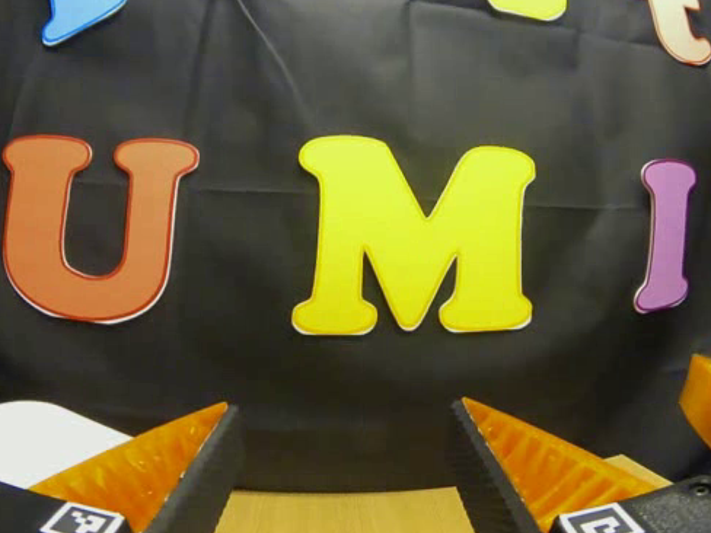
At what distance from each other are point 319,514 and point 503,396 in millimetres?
333

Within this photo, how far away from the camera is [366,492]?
660 millimetres

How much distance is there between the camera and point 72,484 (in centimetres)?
8.4

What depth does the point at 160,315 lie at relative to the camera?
1.878 ft

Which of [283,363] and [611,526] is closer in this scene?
[611,526]

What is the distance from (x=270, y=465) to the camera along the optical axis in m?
0.605

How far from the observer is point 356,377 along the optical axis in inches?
23.64

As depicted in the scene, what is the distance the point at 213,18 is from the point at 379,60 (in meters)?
0.268

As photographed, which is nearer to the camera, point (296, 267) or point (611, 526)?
point (611, 526)

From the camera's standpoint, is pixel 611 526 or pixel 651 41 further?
pixel 651 41

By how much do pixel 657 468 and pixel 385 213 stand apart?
0.750 metres

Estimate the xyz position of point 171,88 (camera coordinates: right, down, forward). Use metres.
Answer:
(-0.266, -0.283, 0.583)

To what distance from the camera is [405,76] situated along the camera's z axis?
23.92 inches

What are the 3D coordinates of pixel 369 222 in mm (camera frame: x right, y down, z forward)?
(18, -64, 593)

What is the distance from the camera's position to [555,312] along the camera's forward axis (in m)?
0.614

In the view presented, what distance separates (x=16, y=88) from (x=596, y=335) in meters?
0.996

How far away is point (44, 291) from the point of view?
53.6 cm

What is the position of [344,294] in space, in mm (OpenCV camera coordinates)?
(-14, 42, 593)

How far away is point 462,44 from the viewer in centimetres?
61.6

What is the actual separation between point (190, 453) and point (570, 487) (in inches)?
3.82

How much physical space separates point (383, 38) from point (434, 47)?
78 mm
